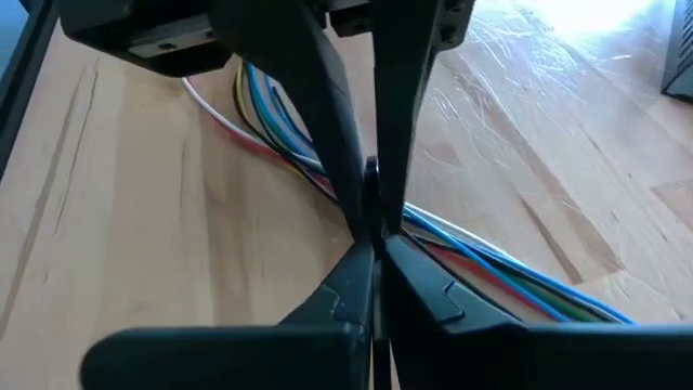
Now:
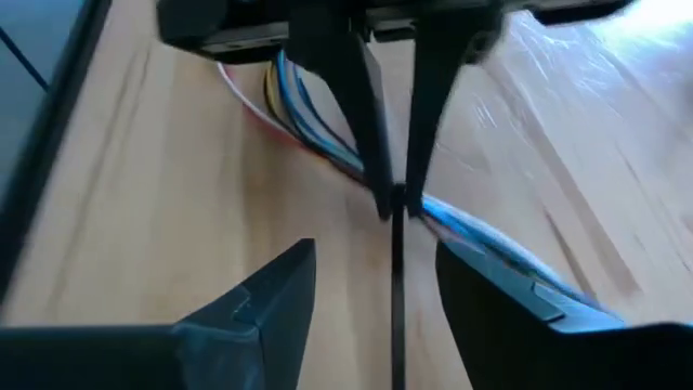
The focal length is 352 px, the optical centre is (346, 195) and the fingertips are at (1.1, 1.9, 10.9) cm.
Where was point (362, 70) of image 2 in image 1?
[316, 57]
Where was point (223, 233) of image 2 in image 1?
[187, 254]
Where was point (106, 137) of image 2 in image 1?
[51, 168]
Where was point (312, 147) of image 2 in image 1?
[287, 158]
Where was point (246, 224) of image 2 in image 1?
[213, 243]
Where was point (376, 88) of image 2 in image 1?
[336, 80]
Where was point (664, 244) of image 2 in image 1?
[639, 216]
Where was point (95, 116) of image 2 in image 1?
[38, 147]
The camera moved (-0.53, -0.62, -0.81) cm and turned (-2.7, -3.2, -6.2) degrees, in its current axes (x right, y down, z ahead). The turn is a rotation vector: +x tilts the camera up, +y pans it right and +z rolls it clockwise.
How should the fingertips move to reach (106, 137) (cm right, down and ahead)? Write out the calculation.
Match in image 1: (51, 168)
Lens distortion: small
Without the rotation = (51, 168) rotated by (2.7, 3.2, 6.2) degrees = (86, 123)
Shift in x = 86 - 106 = -20 px
Pixels from centre = 86 - 346 = -260 px
Depth = (focal length · move right - pixels from centre · move ahead) / shift = (352 · (-0.53) - (-260) · (-0.81)) / (-20) = (-186.56 - 210.6) / (-20) = -397.16 / (-20) = 19.9 cm
Right of the camera ≈ -13.7 cm
Down from the camera ≈ -3.4 cm
Offset = (right, down, depth) - fingertips = (-13.7, -3.4, 19.9) - (1.1, 1.9, 10.9) = (-14.8, -5.3, 9.0) cm
Between the fingers? no
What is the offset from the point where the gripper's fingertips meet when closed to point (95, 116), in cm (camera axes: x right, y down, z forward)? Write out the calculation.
Match in image 1: (38, 147)
Lens distortion: small
Without the rotation = (38, 147) rotated by (2.7, 3.2, 6.2) degrees = (76, 102)
Shift in x = 76 - 95 = -19 px
Pixels from centre = 76 - 346 = -270 px
Depth = (focal length · move right - pixels from centre · move ahead) / shift = (352 · (-0.53) - (-270) · (-0.81)) / (-19) = (-186.56 - 218.7) / (-19) = -405.26 / (-19) = 21.3 cm
Right of the camera ≈ -15.3 cm
Down from the camera ≈ -4.9 cm
Offset = (right, down, depth) - fingertips = (-15.3, -4.9, 21.3) - (1.1, 1.9, 10.9) = (-16.4, -6.8, 10.4) cm
Between the fingers? no
